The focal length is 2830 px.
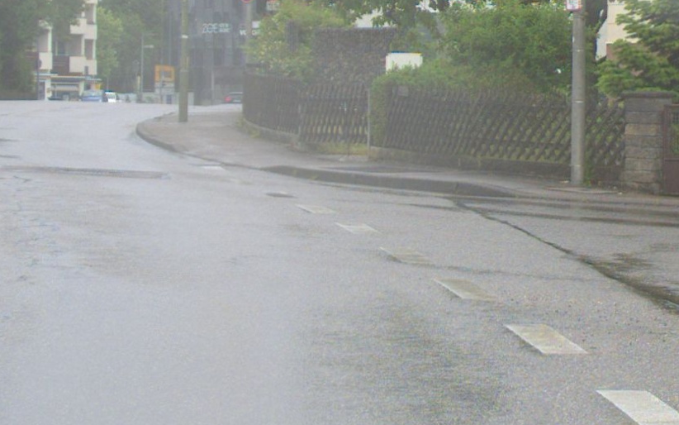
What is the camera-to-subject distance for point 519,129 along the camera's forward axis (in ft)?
110

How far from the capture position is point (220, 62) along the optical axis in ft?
206

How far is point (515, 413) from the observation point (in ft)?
39.8

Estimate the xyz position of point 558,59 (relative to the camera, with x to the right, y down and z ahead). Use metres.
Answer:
(2.84, -1.96, 36.49)

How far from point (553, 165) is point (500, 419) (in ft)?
69.4

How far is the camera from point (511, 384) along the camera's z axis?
13104 mm

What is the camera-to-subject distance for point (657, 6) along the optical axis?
32.6 metres

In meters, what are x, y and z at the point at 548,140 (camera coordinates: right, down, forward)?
(2.45, -0.83, 33.07)

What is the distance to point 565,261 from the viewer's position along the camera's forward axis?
809 inches

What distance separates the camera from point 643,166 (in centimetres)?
3179

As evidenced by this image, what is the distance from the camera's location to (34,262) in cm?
1912

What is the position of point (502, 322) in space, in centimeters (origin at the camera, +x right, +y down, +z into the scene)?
(92, 61, 1594)

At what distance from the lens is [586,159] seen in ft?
108
